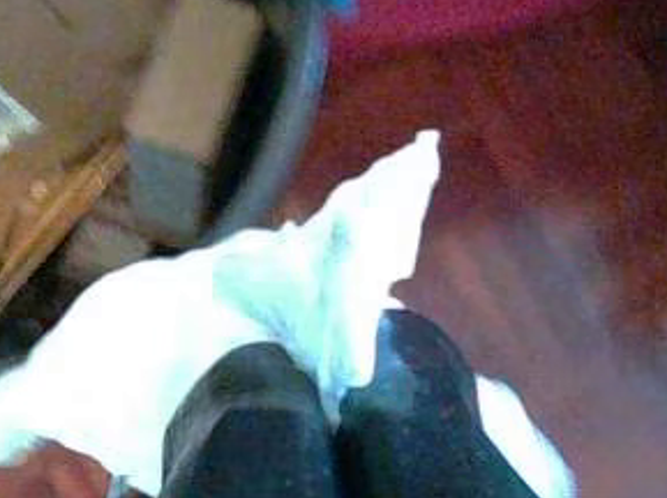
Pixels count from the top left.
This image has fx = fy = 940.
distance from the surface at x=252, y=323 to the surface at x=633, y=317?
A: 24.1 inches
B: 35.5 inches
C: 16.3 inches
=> A
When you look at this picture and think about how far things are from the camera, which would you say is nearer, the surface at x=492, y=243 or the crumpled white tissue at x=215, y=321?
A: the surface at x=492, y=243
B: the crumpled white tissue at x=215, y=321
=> B
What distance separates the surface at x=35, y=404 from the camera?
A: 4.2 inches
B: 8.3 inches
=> A
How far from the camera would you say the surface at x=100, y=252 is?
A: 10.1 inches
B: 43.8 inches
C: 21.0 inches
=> C
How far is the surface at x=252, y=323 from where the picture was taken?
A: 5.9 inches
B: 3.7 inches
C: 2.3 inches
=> B
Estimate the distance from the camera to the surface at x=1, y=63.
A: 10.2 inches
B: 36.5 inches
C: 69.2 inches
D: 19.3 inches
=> D
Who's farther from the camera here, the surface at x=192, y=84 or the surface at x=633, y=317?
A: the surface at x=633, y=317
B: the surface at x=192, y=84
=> A
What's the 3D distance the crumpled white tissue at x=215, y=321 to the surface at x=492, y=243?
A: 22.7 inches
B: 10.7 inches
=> A
